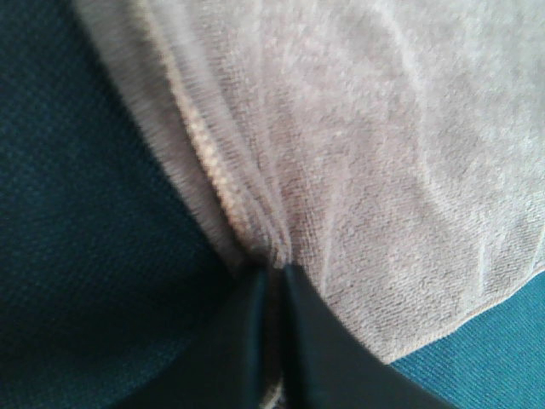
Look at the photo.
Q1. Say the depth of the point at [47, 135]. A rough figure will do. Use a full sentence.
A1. In camera coordinates, the point at [47, 135] has a depth of 92 millimeters.

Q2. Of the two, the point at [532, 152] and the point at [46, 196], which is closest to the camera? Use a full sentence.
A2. Of the point at [532, 152] and the point at [46, 196], the one in front from the camera's view is the point at [46, 196].

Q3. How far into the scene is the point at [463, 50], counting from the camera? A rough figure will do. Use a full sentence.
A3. The photo places the point at [463, 50] at a depth of 166 millimeters.

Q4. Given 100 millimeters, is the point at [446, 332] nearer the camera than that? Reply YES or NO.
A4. YES

